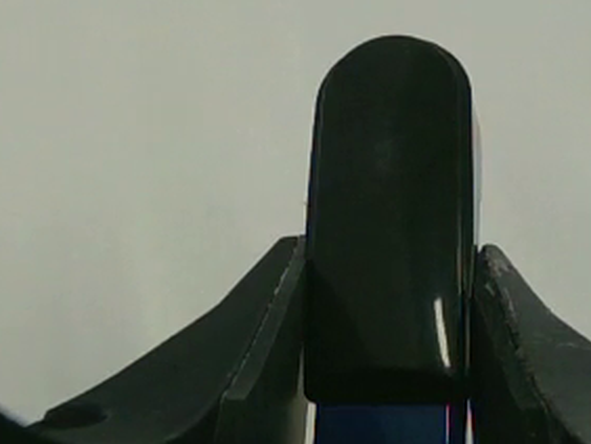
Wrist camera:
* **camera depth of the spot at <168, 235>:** 41 centimeters
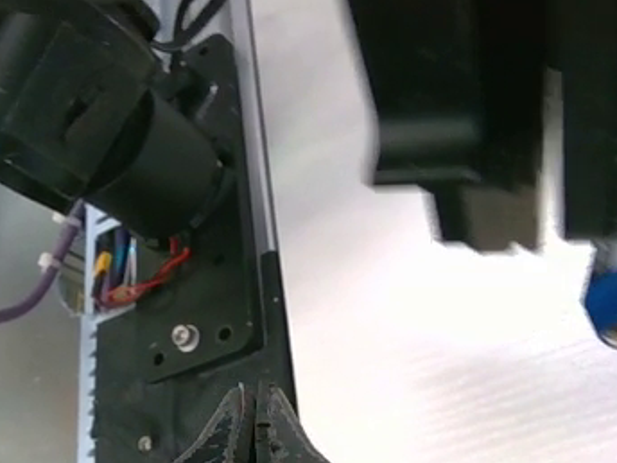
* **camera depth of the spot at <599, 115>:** 6 centimeters
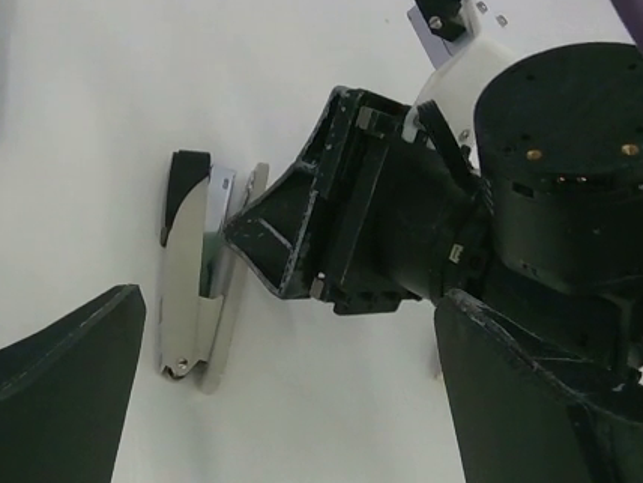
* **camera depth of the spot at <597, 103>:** 16 centimeters
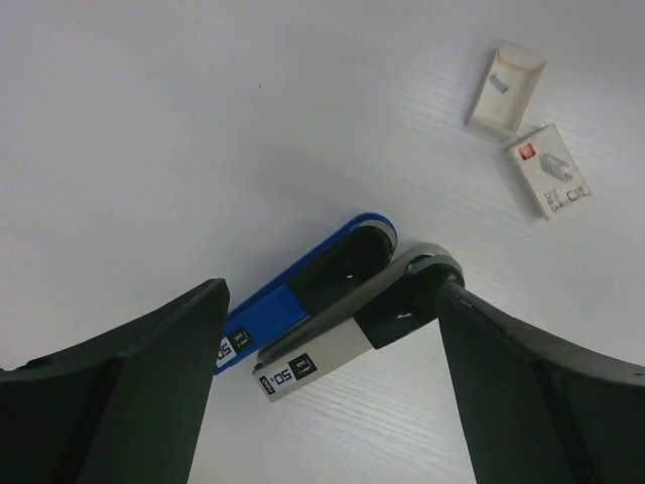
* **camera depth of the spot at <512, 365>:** 9 centimeters
